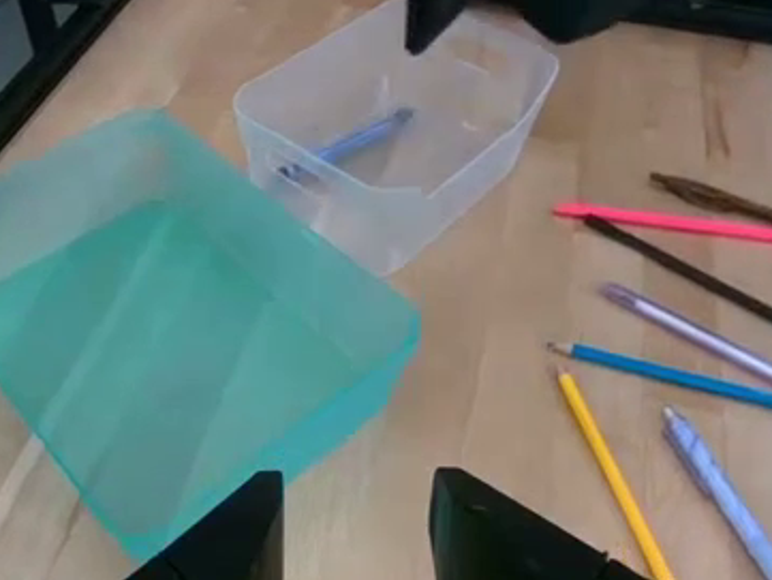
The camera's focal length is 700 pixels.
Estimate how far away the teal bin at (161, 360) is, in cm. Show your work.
True span ≈ 19.5 cm
Opposite edges: (17, 411), (283, 207)
Span in the image = sqrt((283 - 17)^2 + (411 - 207)^2) = 335 px
Depth = focal length * true span / span in the image = 700 * 19.5 / 335 = 40.7 cm
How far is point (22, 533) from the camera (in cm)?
35.7
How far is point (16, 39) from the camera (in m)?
2.31
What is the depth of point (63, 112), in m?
0.56
